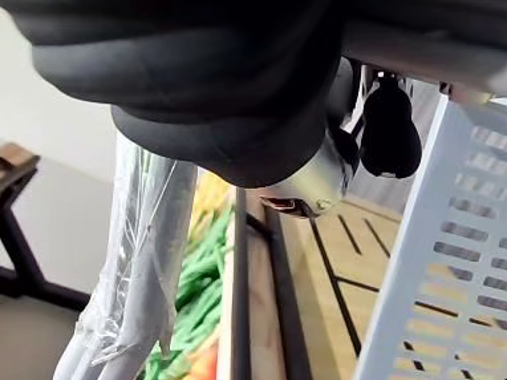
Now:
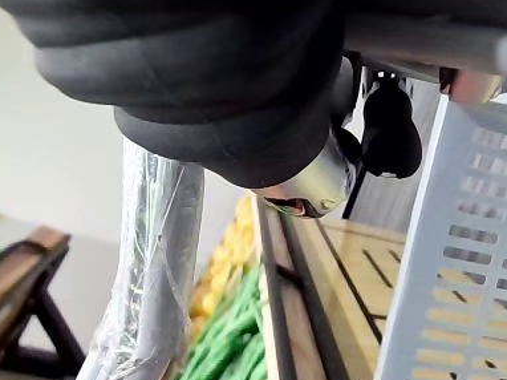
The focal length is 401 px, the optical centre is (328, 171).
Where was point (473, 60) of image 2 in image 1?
on the gripper
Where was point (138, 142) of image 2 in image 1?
on the gripper
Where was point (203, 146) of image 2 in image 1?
on the gripper
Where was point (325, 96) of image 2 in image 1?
on the gripper
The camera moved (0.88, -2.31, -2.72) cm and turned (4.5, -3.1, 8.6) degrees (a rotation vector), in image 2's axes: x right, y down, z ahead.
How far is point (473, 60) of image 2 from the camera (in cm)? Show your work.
Match in image 1: it moves with the camera, so can't triangulate
Depth ~ 5.9 cm
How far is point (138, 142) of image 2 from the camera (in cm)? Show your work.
Match in image 1: it moves with the camera, so can't triangulate
Depth ~ 6.9 cm
